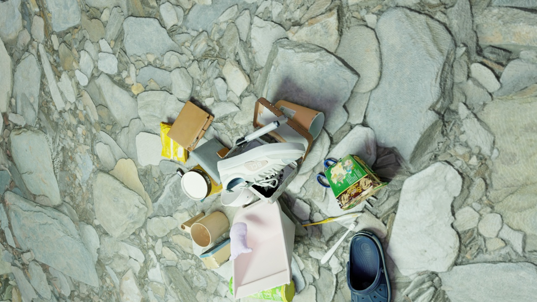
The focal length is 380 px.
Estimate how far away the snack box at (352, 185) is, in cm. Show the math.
Opposite edges: (327, 159), (363, 201)
Physical span parallel to the image plane ~ 13.6 cm
Apparent span = sqrt((363 - 327)**2 + (201 - 159)**2) = 55 px
Distance from the camera = focal length * physical span / apparent span = 380 * 13.6 / 55 = 94.0 cm
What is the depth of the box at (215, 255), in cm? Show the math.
Opposite edges: (200, 259), (230, 239)
Physical span parallel to the image plane ~ 11.3 cm
Apparent span = sqrt((230 - 200)**2 + (259 - 239)**2) = 36 px
Distance from the camera = focal length * physical span / apparent span = 380 * 11.3 / 36 = 119.3 cm
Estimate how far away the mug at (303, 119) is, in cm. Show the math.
Opposite edges: (278, 100), (317, 136)
Physical span parallel to the image plane ~ 13.7 cm
Apparent span = sqrt((317 - 278)**2 + (136 - 100)**2) = 53 px
Distance from the camera = focal length * physical span / apparent span = 380 * 13.7 / 53 = 98.2 cm
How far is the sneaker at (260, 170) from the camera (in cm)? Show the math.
Opposite edges: (217, 163), (302, 157)
Physical span parallel to the image plane ~ 20.5 cm
Apparent span = sqrt((302 - 217)**2 + (163 - 157)**2) = 85 px
Distance from the camera = focal length * physical span / apparent span = 380 * 20.5 / 85 = 91.6 cm
